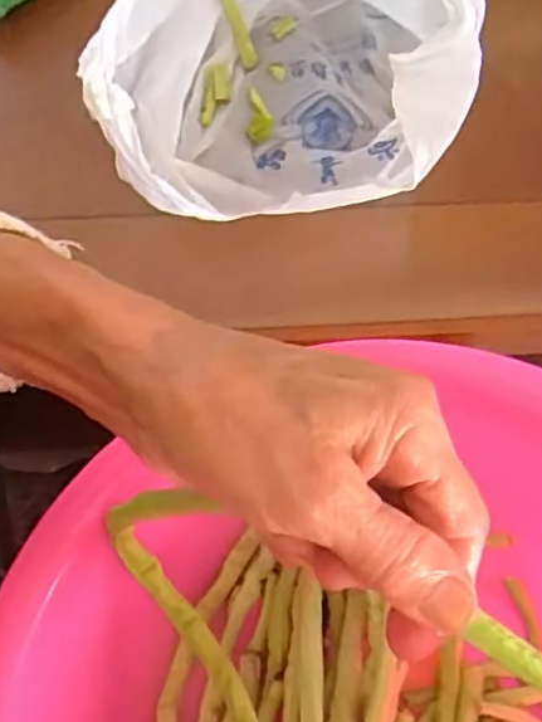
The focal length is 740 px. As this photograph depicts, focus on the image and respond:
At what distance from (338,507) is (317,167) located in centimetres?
27.1

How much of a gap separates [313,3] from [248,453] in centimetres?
38.2

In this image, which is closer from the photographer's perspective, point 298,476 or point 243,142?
point 298,476

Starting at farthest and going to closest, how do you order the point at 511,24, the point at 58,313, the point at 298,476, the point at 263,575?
1. the point at 511,24
2. the point at 263,575
3. the point at 58,313
4. the point at 298,476

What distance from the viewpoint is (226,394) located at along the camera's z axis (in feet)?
0.633

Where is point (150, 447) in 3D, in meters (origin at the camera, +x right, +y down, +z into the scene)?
(-0.035, 0.025, 0.214)

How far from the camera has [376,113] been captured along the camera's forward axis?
44.1 cm

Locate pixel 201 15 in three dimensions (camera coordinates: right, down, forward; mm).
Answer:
(-39, -192, 417)

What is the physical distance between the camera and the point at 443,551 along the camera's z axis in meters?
0.199

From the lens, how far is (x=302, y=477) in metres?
0.185

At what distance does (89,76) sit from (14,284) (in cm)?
13.3

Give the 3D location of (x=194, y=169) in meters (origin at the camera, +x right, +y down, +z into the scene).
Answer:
(-0.041, -0.101, 0.395)

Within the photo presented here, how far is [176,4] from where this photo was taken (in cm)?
39.9

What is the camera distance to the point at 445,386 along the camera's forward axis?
30.5 centimetres

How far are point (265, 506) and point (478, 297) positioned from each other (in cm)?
26.0

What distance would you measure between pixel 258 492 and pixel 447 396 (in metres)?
0.141

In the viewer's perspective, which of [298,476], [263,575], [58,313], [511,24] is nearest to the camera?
[298,476]

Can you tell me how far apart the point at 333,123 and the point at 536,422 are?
226mm

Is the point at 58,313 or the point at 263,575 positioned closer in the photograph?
the point at 58,313

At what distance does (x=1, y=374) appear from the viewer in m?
0.253

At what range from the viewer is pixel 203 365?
0.648 feet

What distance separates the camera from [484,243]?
0.415 metres
